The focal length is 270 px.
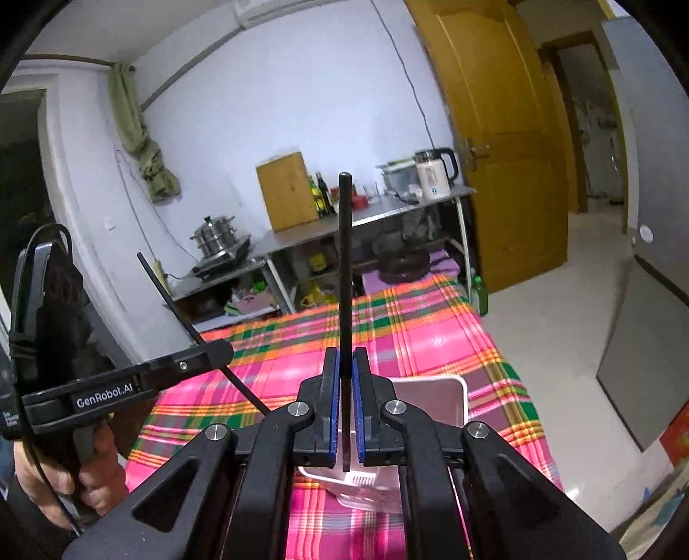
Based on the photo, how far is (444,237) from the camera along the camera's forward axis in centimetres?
153.2

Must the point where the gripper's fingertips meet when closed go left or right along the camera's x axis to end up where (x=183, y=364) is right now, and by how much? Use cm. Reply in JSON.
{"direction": "left", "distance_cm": 9.5}

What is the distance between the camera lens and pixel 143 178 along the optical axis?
4.243 ft

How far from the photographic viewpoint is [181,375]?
12.9 centimetres

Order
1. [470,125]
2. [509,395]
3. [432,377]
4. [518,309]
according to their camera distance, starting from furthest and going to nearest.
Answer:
1. [518,309]
2. [470,125]
3. [509,395]
4. [432,377]

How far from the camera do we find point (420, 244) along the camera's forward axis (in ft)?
5.057

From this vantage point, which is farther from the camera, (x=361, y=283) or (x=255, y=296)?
(x=361, y=283)

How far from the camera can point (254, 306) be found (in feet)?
4.485

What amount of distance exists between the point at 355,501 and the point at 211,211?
1.799 m

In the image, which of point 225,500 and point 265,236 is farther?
point 265,236

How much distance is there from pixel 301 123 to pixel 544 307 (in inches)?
72.15

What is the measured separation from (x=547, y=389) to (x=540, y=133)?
1.417 meters

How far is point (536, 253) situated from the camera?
1.404 meters

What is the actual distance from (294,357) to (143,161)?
5.594 feet

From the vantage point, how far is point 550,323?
3.724 feet

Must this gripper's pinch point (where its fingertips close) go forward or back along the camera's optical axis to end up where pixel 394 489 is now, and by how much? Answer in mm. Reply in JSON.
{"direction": "forward", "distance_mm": 34}

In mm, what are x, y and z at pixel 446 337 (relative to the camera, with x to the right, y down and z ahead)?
(182, 83, 432)

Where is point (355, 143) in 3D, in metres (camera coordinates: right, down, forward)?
(0.080, -0.880, 1.433)

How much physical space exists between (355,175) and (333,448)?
5.370ft

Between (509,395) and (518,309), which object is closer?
(509,395)

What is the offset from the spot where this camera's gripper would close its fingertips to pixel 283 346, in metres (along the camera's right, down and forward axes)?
(-0.131, 0.091, 0.440)

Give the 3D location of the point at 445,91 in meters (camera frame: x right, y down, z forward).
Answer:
(0.527, -0.999, 0.991)

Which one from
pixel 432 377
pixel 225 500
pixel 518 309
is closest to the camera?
pixel 225 500

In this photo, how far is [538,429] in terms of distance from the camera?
0.226m

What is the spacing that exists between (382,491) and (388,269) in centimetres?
132.7

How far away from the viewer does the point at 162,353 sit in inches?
49.15

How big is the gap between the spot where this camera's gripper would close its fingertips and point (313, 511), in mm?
264
